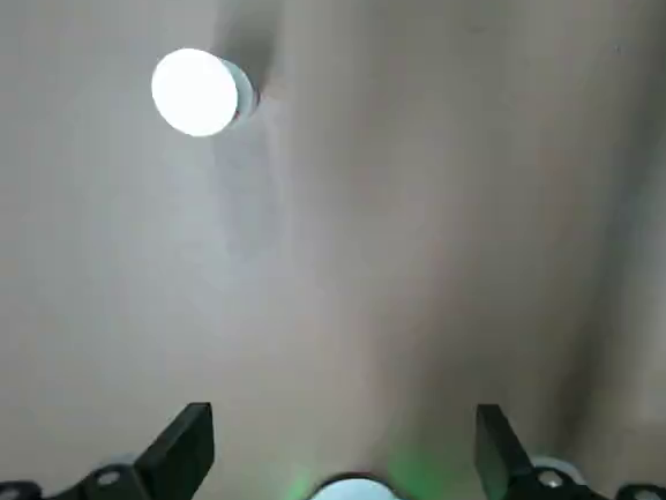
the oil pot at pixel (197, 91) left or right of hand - left
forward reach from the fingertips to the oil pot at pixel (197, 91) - 0.184 metres
